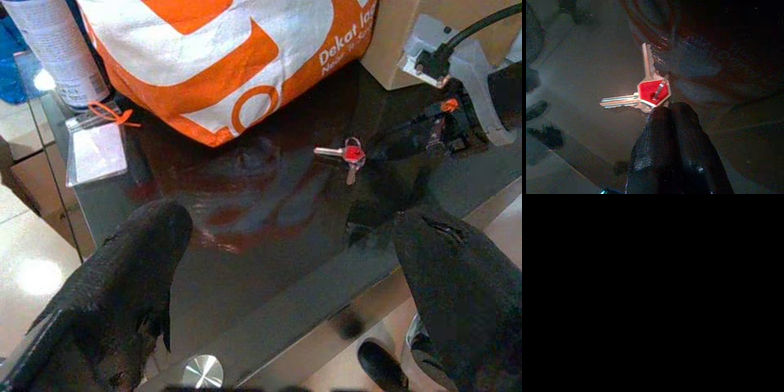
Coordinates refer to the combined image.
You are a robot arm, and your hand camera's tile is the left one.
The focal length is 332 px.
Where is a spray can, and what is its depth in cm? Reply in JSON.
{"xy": [53, 50], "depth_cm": 35.1}
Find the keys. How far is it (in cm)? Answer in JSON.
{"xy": [350, 153], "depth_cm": 35.0}
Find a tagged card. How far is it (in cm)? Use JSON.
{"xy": [96, 148], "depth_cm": 37.7}
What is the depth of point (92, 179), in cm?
35.3
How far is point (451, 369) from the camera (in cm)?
7.2
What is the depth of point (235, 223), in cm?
32.5
